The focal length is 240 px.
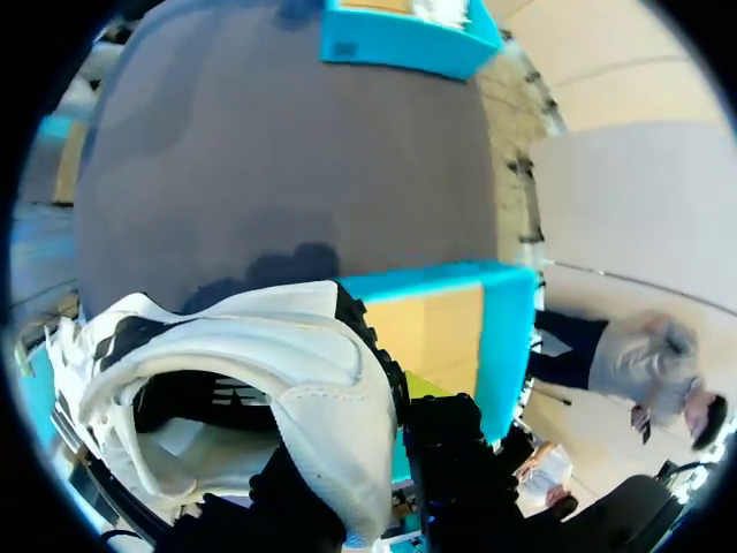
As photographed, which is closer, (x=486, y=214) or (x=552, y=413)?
(x=486, y=214)

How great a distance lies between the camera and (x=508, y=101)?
1233 mm

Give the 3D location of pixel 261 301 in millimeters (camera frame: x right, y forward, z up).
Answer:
(-60, 107, -9)

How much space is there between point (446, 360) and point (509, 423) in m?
0.20

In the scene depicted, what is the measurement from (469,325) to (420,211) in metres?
0.25

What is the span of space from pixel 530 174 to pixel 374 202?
158.3cm

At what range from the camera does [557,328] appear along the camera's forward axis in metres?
1.14

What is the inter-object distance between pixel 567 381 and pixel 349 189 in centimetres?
138.2

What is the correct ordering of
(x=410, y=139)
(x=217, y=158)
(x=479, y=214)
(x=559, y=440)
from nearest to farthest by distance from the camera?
(x=217, y=158), (x=410, y=139), (x=479, y=214), (x=559, y=440)

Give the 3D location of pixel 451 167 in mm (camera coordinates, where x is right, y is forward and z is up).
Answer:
(123, 400, 213)

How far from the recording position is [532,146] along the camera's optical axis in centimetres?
119.0

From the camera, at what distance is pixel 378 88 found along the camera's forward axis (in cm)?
33.0

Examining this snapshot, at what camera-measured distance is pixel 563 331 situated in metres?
1.09

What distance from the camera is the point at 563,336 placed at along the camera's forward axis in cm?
108.0

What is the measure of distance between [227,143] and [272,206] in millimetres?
144

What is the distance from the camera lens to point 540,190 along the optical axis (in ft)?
4.17

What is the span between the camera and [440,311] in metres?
0.44

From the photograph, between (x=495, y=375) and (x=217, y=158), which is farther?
(x=495, y=375)

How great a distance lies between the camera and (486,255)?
458mm

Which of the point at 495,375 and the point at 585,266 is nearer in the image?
the point at 495,375

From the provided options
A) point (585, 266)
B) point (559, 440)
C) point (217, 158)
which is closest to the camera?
point (217, 158)

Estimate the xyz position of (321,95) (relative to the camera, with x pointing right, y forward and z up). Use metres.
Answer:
(-0.106, 0.307, 0.316)

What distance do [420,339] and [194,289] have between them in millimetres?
418
